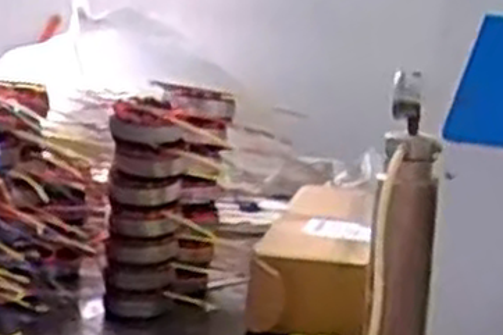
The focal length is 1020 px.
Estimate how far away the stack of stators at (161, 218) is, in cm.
127.5
